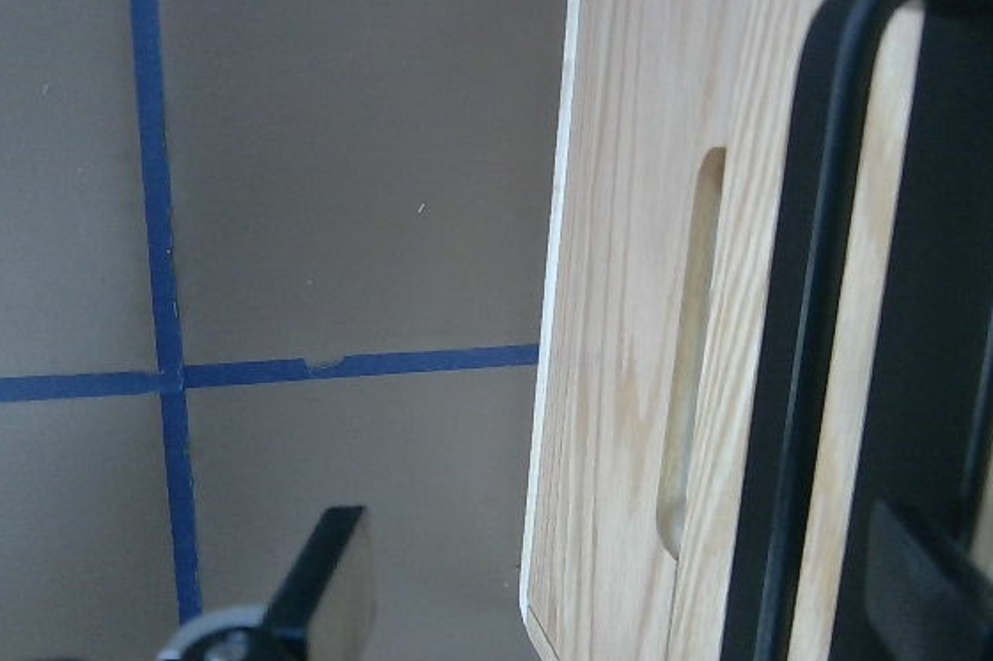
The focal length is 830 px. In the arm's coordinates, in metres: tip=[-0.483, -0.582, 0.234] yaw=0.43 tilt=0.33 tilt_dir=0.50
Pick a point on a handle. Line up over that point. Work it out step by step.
Handle: pixel (841, 43)
Spot straight below the gripper: (428, 327)
Error right in the image ≈ 0.027 m
Error up in the image ≈ 0.087 m
Image right, in the arm's axes = (cos(yaw), sin(yaw)) = (cos(0.43), sin(0.43)) = (0.909, 0.417)
Image up, in the arm's axes = (-sin(yaw), cos(yaw)) = (-0.417, 0.909)
Move = error right · image right + error up · image up = 0.027 · (0.909, 0.417) + 0.087 · (-0.417, 0.909) = (-0.012, 0.090) m
Target = tip + move = (-0.483, -0.582) + (-0.012, 0.090) = (-0.495, -0.492) m
Distance to move = √((-0.012)² + 0.090²) = 0.091 m
Lined up already (within 0.02 m)? 0.091 ≥ 0.02, so no
